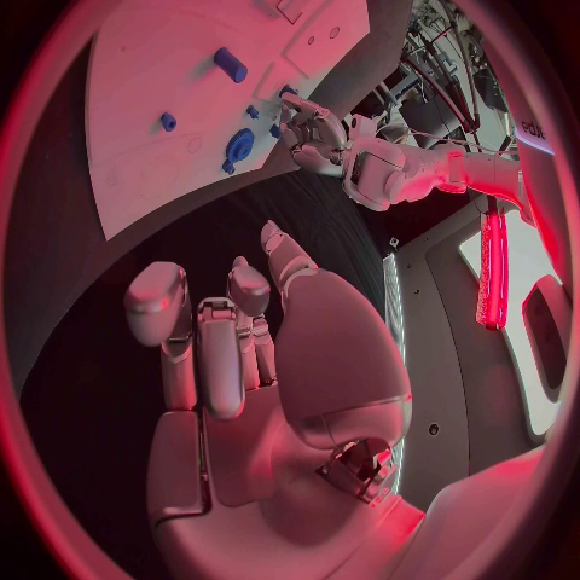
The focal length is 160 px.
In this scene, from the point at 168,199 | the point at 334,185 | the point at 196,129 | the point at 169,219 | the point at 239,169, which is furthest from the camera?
the point at 334,185

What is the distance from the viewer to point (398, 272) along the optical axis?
202.6 centimetres

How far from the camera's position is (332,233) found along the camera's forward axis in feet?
4.89

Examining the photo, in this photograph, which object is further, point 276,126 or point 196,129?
point 276,126

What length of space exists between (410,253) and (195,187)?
279.4 centimetres

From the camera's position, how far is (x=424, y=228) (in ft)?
6.84

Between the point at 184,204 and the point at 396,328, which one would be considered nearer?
the point at 184,204

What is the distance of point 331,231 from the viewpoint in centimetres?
148.8

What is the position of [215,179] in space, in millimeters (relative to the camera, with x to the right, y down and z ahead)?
(-139, -175, 277)

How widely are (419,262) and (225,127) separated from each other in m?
2.55

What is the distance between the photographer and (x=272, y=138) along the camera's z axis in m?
0.31

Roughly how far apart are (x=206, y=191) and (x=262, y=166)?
0.20m

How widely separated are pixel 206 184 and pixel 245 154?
8.8cm

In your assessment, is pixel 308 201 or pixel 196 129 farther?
pixel 308 201

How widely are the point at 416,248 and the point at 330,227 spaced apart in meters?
1.69

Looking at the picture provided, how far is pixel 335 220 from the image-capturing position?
5.360 ft

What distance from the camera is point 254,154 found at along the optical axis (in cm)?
31.4

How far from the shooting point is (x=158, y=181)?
16.1 cm

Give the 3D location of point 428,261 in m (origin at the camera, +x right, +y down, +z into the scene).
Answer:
(1.936, -0.306, 1.694)

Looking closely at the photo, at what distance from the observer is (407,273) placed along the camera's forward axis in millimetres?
1868

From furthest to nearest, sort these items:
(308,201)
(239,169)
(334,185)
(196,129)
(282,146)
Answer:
1. (334,185)
2. (308,201)
3. (282,146)
4. (239,169)
5. (196,129)

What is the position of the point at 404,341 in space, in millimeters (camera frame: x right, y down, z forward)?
(1179, 413, 1336)

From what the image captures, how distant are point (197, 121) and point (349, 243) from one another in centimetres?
177.2
